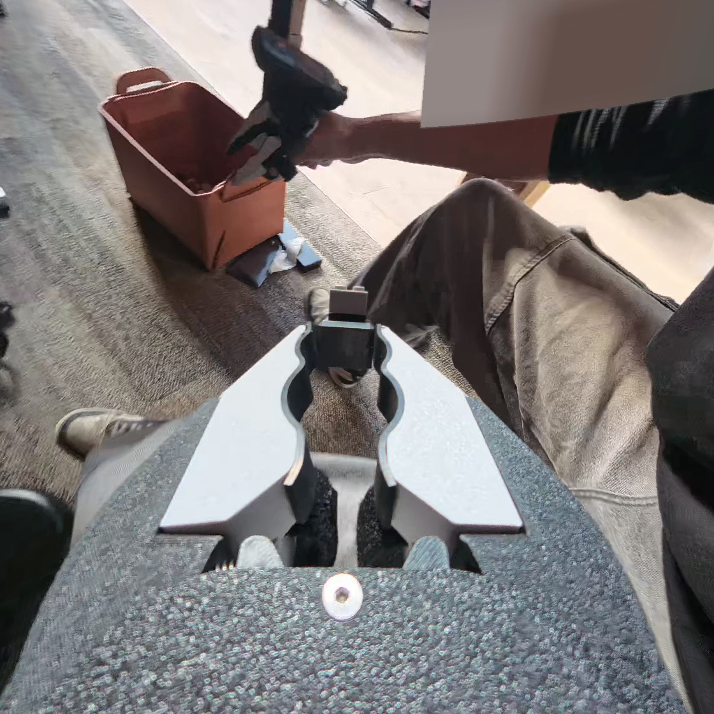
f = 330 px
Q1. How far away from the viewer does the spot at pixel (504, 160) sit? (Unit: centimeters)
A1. 40.8

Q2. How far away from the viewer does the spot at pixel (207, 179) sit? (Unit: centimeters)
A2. 117.2

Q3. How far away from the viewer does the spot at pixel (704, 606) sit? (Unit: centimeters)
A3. 24.7

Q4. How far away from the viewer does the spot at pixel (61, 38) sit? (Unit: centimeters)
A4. 134.0

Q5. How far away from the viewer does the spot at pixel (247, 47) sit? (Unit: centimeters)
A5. 183.3

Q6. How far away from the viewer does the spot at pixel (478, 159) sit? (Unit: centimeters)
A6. 42.2

